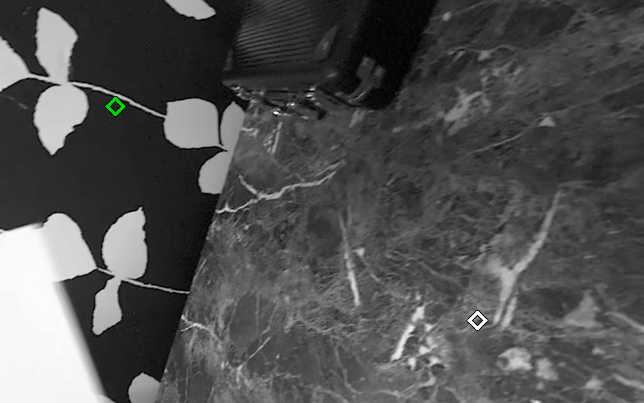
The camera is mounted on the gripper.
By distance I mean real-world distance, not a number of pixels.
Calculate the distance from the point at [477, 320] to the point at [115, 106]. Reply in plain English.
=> Looks like 555 millimeters.
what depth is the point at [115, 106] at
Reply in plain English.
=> Roughly 618 millimeters.
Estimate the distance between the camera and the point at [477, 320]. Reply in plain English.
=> Close to 269 millimeters.
